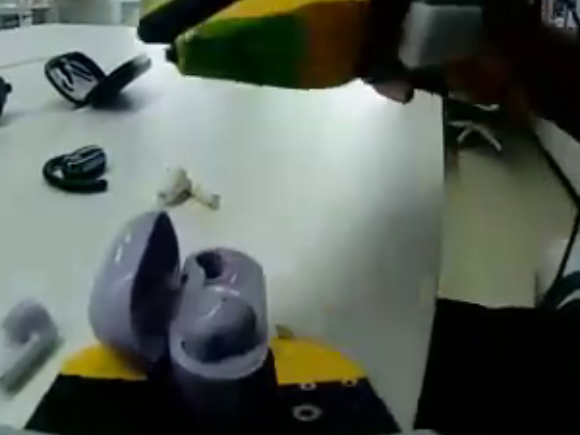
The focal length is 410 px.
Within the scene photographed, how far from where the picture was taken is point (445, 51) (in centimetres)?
10.9

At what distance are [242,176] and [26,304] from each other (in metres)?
0.155

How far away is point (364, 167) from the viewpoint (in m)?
0.281

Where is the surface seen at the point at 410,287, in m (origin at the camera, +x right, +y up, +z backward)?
(0.054, -0.032, -0.174)

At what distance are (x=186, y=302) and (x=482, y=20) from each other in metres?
0.119

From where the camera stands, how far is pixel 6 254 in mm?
145

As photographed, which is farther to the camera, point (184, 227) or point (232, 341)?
point (184, 227)

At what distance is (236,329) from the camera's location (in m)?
0.085

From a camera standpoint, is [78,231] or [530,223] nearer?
[78,231]

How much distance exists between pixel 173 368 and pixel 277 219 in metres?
0.130

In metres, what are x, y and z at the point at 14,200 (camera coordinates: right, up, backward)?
(-0.144, 0.004, -0.181)

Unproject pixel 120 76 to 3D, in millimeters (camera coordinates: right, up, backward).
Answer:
(-150, 124, -326)

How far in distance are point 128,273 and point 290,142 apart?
9.33 inches

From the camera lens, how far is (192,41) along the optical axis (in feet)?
0.261

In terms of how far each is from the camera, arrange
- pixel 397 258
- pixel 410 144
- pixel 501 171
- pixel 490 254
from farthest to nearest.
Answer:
1. pixel 501 171
2. pixel 490 254
3. pixel 410 144
4. pixel 397 258

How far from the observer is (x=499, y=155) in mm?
2642

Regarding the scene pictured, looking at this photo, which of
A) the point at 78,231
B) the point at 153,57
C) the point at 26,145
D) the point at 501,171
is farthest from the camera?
the point at 501,171

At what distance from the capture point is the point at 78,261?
15.4 centimetres

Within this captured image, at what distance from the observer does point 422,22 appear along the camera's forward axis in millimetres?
100

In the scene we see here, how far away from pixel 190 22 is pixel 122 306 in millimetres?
76

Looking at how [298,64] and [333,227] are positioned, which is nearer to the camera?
[298,64]

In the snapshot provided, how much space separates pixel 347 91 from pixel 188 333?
0.435m

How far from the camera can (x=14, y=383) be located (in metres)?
0.097
